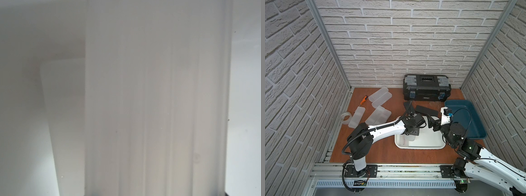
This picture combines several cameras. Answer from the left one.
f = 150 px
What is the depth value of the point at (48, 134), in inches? 6.8 in
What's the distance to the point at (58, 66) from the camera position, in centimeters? 16.4 cm
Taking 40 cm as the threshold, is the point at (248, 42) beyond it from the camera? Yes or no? no
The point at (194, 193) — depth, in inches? 2.6 in
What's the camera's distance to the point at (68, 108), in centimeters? 16.7 cm
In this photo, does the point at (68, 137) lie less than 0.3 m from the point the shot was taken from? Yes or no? yes
